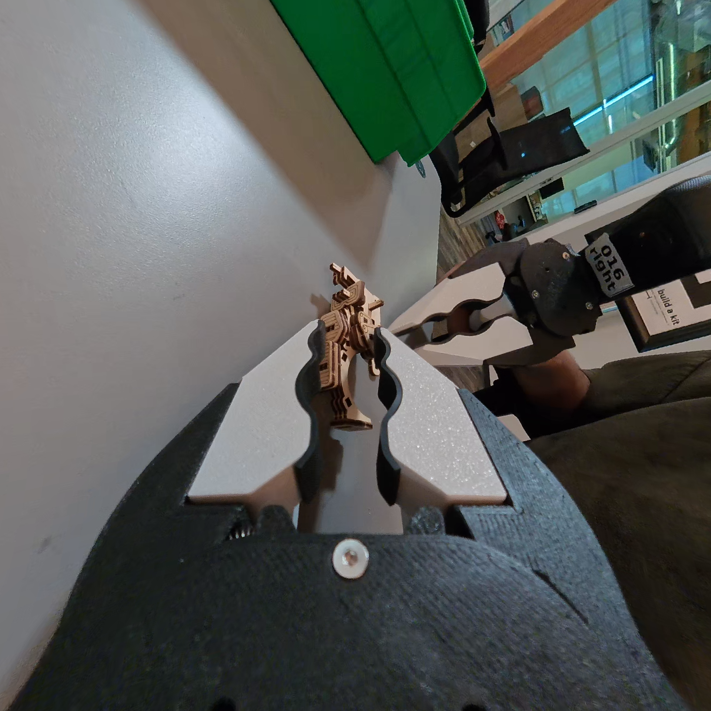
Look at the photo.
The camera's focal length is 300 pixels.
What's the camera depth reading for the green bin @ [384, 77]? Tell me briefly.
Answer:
Close to 9 inches.
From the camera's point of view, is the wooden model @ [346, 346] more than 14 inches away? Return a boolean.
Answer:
False
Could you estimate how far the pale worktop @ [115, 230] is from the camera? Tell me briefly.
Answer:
Roughly 4 inches.
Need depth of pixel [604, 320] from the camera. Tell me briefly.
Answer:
Close to 97 inches.
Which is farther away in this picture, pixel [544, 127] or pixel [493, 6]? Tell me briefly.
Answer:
It would be pixel [493, 6].
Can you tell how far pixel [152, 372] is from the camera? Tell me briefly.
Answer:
4 inches or so.
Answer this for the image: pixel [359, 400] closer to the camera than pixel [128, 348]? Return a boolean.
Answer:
False
